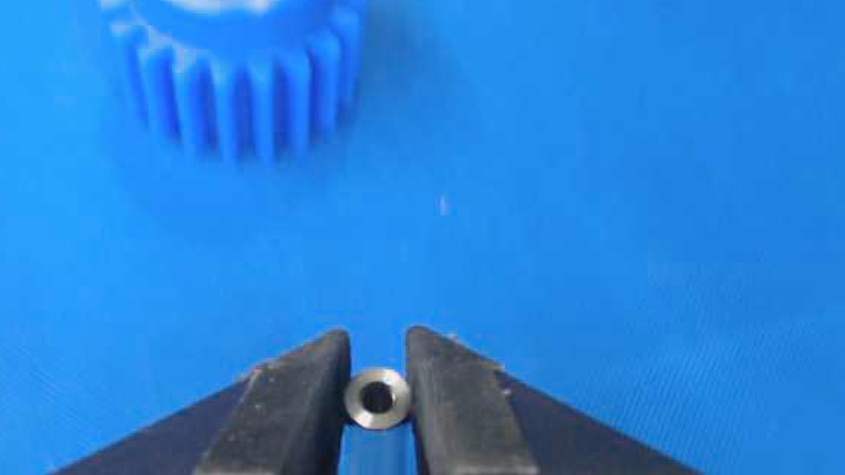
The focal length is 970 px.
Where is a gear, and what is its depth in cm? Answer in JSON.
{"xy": [235, 46], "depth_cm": 21.7}
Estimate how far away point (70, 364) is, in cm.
21.2
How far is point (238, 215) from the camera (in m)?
0.235
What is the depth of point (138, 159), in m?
0.241
